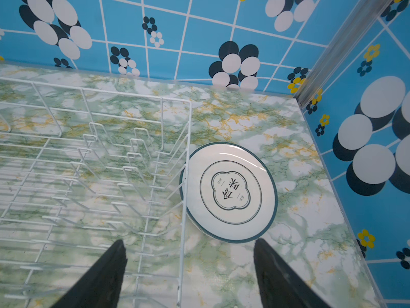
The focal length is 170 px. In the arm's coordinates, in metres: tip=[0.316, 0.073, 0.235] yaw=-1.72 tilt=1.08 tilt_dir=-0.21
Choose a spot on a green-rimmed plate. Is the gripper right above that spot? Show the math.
Green-rimmed plate: pixel (230, 190)
Spot straight below the gripper: (173, 267)
Offset right in the picture ≈ 0.101 m
Offset up in the picture ≈ 0.112 m
Picture right, in the arm's axes = (cos(yaw), sin(yaw)) = (cos(-1.72), sin(-1.72)) = (-0.149, -0.989)
Picture up, in the arm's axes = (-sin(yaw), cos(yaw)) = (0.989, -0.149)
Move = offset right × picture right + offset up × picture up = 0.101 × (-0.149, -0.989) + 0.112 × (0.989, -0.149) = (0.096, -0.117) m
Target = tip + move = (0.316, 0.073) + (0.096, -0.117) = (0.412, -0.044) m
Length of the move = √(0.096² + (-0.117)²) = 0.151 m
Lined up (within 0.02 m)? 0.151 ≥ 0.02, so no
